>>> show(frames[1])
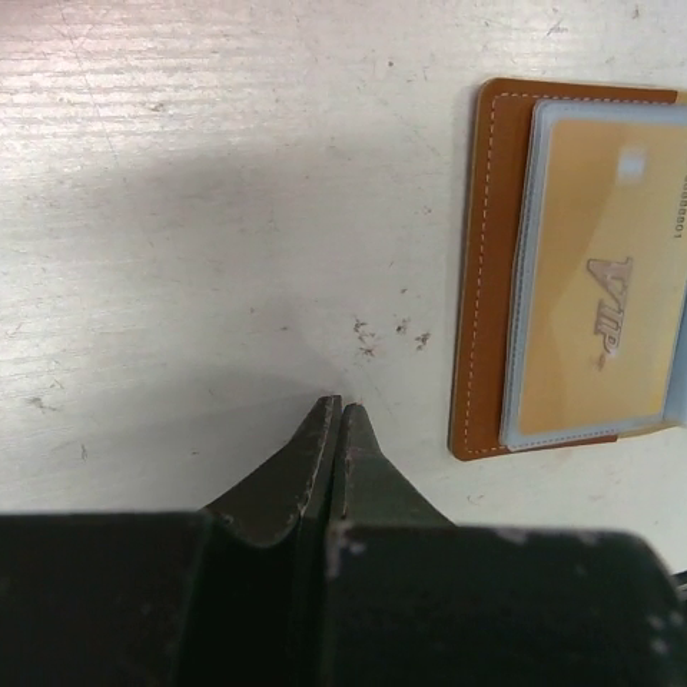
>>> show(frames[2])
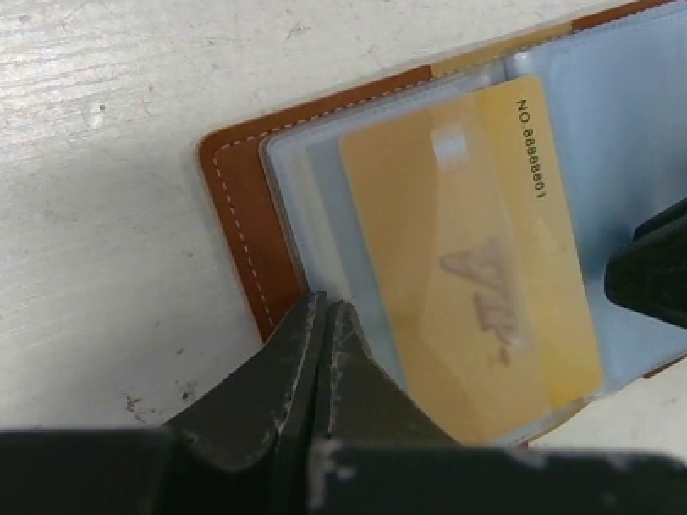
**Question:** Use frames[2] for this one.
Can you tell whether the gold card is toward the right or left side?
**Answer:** right

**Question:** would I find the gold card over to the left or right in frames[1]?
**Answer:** right

